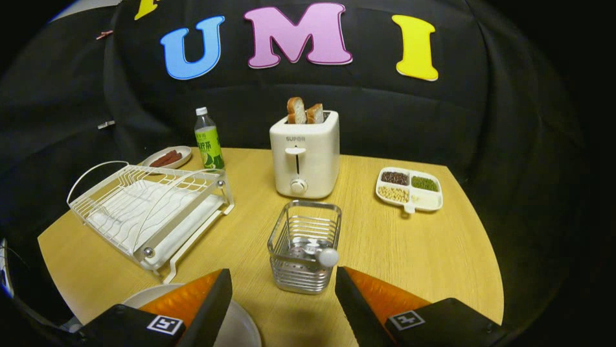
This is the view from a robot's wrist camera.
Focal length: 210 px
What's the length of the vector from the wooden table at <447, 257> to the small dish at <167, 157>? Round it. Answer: About 86 cm
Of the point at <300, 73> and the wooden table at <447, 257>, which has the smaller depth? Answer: The wooden table at <447, 257>
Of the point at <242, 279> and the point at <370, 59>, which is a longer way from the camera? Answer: The point at <370, 59>
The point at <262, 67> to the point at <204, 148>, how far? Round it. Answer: About 38 cm
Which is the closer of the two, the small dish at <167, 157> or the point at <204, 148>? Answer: The point at <204, 148>
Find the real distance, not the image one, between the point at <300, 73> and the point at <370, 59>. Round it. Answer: About 23 cm
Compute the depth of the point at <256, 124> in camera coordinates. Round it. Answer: About 74 cm
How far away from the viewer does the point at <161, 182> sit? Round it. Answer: About 51 cm
